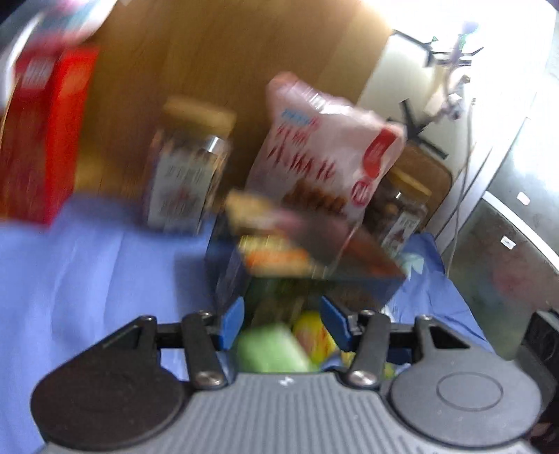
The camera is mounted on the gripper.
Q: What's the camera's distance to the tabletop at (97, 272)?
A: 20.0 centimetres
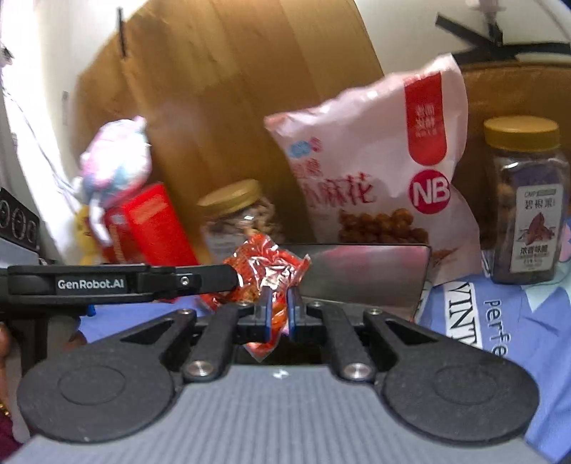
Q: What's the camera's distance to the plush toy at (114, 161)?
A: 36.1 centimetres
